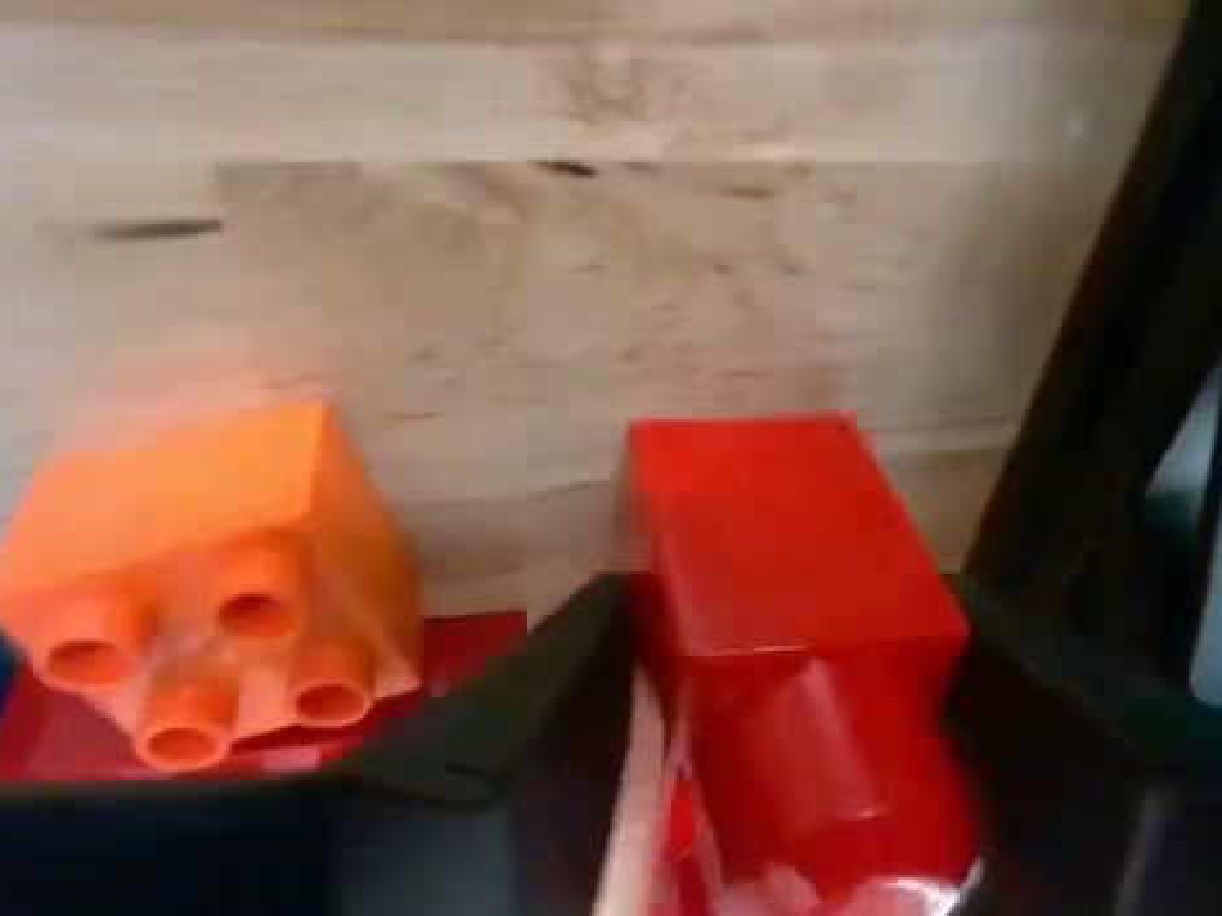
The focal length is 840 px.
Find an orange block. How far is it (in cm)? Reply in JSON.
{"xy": [196, 585], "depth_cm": 8.7}
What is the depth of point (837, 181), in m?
0.098
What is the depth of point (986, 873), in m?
0.086
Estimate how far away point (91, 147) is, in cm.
7.6
